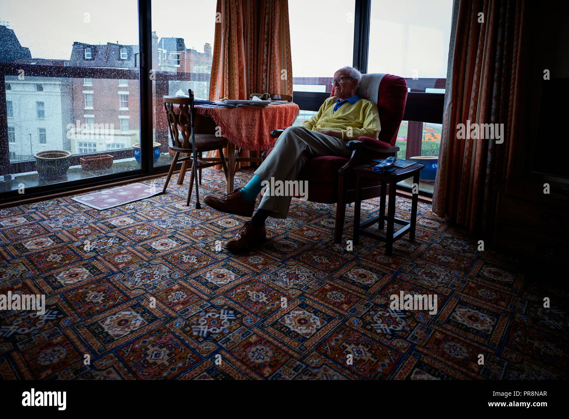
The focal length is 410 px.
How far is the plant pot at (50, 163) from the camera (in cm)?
346.9
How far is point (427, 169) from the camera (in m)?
3.814
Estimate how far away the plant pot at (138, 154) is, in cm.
424.2
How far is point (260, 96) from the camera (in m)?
3.693
